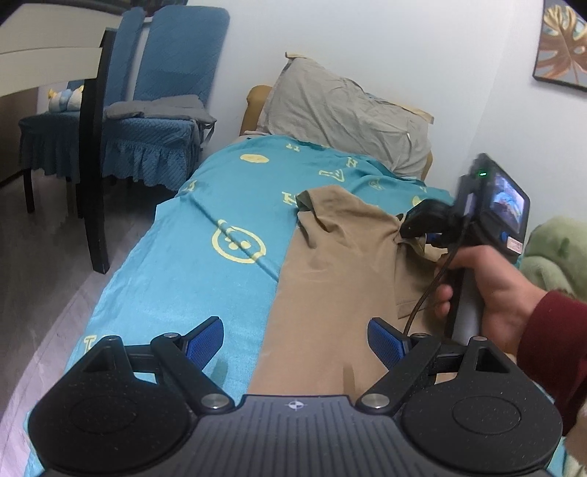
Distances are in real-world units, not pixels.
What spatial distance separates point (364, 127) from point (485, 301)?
892mm

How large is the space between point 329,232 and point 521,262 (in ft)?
1.61

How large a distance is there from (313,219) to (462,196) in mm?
199

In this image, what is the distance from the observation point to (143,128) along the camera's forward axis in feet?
2.34

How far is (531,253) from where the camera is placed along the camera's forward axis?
449mm

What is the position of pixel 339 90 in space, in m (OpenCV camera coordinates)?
(0.165, -0.621, 0.901)

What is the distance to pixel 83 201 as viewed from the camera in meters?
0.58

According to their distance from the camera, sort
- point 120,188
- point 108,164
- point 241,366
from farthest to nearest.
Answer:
1. point 120,188
2. point 108,164
3. point 241,366

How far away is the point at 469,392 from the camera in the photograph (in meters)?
0.06

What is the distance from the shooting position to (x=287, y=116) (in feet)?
2.98

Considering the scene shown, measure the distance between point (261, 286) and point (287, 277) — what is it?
0.03 m

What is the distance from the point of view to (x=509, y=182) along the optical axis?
0.23 meters

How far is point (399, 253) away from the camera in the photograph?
0.34 meters

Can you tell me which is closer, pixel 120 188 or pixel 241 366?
pixel 241 366

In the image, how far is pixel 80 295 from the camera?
0.62 meters

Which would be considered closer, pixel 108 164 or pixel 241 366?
pixel 241 366

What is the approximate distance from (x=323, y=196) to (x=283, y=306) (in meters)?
0.19

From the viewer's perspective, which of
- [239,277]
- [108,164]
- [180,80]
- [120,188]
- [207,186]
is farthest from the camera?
[120,188]

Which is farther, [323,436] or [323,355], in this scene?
[323,355]

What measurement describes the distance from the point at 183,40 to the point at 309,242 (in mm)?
1169

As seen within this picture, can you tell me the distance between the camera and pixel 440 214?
26.3cm

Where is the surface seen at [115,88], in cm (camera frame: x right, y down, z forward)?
(-83.3, -76.5, 88.3)

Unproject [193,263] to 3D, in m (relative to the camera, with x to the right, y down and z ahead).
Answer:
(-0.111, 0.010, 0.284)
